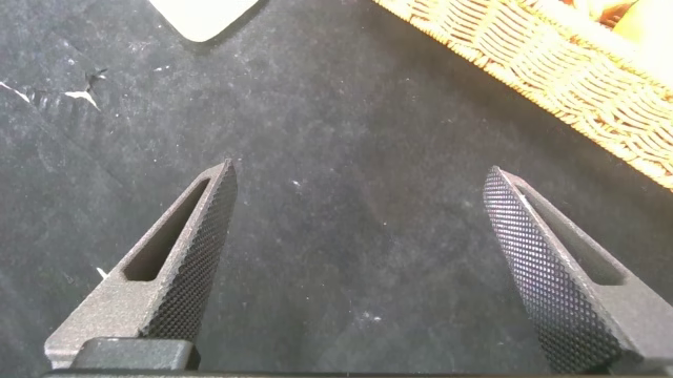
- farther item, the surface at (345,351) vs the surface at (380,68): the surface at (380,68)
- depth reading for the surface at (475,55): 0.235 metres
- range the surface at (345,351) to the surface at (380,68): 0.189 metres
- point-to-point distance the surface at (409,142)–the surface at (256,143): 0.104 metres
